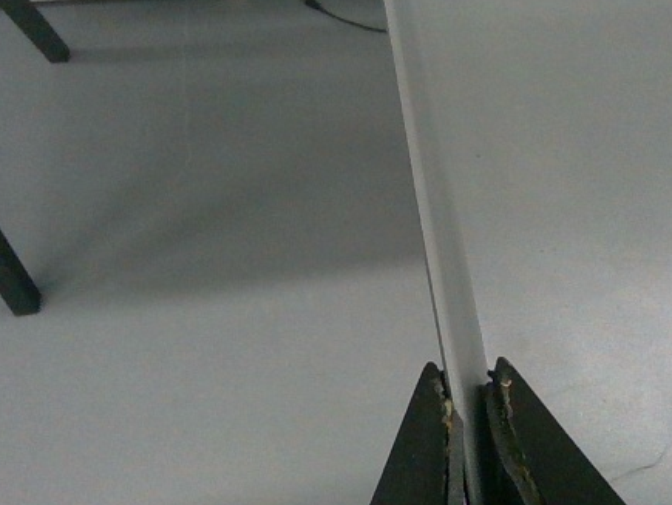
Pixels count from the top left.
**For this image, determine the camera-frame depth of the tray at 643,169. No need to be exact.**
Roughly 121 mm.

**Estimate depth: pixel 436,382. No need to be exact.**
Roughly 86 mm.

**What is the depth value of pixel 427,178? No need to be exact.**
Roughly 125 mm.

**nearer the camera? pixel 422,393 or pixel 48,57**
Pixel 422,393.

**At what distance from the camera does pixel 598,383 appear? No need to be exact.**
Roughly 102 mm.

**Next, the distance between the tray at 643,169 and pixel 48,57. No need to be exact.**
Roughly 1365 mm.

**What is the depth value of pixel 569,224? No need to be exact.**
Roughly 116 mm.

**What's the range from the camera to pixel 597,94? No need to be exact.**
Roughly 131 mm.

